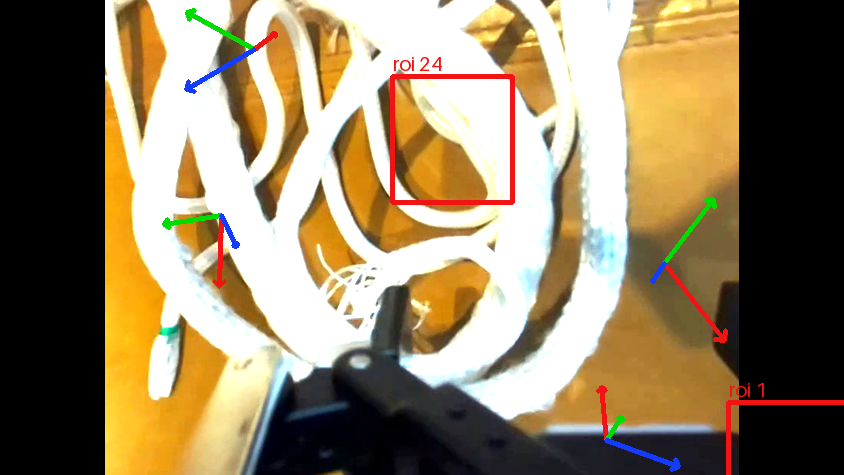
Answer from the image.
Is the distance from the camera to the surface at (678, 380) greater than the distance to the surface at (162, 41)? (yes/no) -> no
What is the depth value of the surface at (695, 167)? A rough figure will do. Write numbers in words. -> seven inches
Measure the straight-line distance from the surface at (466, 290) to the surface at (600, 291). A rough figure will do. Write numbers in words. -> two inches
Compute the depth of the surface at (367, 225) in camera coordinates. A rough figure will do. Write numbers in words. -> eight inches
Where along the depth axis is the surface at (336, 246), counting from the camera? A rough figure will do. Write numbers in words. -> nine inches
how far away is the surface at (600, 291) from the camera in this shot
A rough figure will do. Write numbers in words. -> seven inches
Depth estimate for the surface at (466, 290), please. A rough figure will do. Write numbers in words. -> eight inches
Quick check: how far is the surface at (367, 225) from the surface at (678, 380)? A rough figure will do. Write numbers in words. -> five inches
